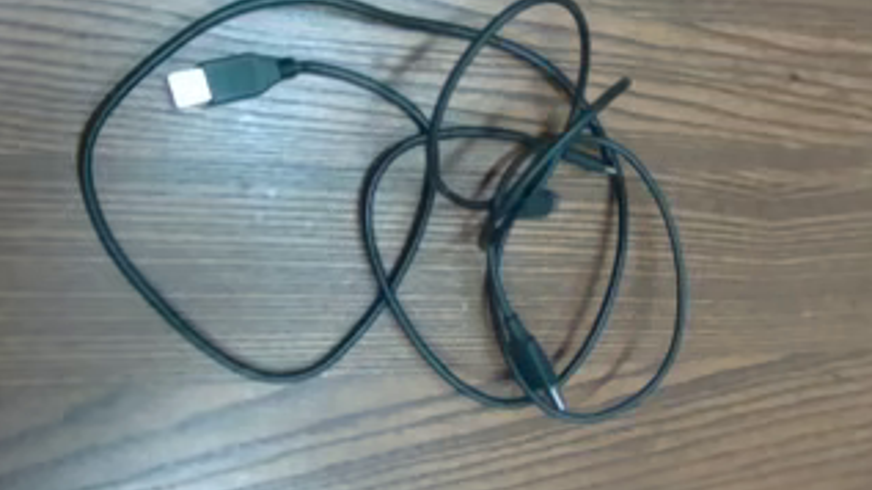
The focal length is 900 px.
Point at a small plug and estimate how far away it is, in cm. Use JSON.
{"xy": [232, 78], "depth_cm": 33.4}
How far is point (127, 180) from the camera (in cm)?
33.9
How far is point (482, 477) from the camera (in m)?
0.427
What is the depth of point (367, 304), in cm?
38.6
